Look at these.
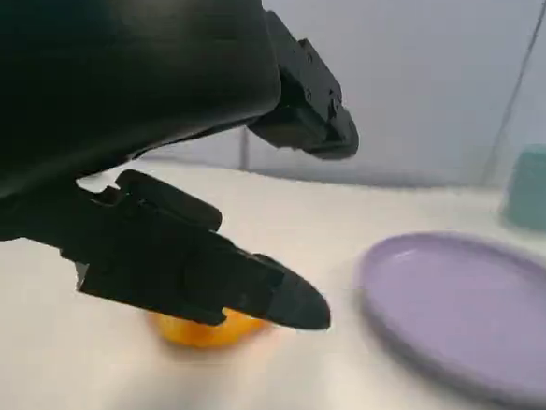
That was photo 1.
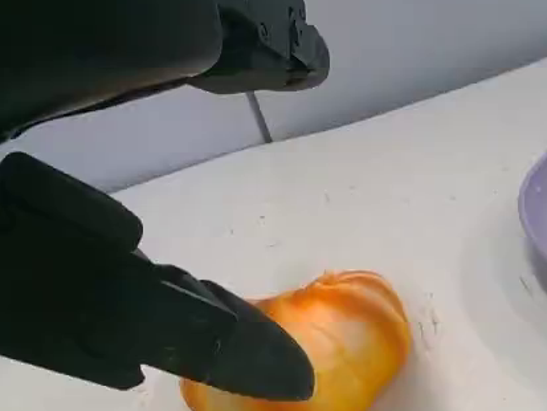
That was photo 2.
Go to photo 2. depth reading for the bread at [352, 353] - 8.5 in
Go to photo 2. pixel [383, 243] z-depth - 13.4 in
